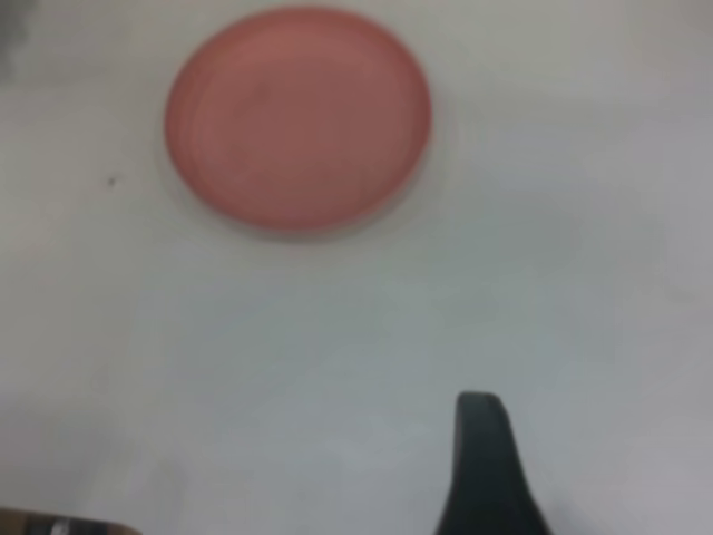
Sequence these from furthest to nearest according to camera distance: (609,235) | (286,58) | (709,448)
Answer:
(286,58) > (609,235) > (709,448)

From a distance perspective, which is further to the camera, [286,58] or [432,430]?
[286,58]

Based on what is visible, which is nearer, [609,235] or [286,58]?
[609,235]

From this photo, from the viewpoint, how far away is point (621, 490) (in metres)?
0.42

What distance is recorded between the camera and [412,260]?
48.0 centimetres

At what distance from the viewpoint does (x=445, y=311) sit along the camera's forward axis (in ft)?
1.53

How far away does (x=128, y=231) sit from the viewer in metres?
0.50

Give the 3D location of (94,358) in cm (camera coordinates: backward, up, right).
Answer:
(-47.0, -5.9, -17.6)

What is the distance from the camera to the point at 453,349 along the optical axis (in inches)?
17.95

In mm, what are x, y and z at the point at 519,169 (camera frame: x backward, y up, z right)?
(-499, 76, 124)

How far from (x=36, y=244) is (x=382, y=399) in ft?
0.92

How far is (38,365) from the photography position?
47.1cm

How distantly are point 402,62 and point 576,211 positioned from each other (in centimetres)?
17.4

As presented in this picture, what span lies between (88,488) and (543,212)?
360 mm

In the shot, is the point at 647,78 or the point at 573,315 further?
the point at 647,78

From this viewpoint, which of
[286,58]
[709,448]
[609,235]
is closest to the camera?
[709,448]

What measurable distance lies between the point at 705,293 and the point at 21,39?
0.57 m

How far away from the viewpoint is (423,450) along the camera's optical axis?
17.12 inches

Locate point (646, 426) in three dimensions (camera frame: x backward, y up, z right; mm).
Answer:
(-431, -97, 187)

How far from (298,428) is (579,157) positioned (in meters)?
0.28

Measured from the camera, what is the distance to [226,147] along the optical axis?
0.52 metres

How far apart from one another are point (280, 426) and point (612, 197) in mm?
282

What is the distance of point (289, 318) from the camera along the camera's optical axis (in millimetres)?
471
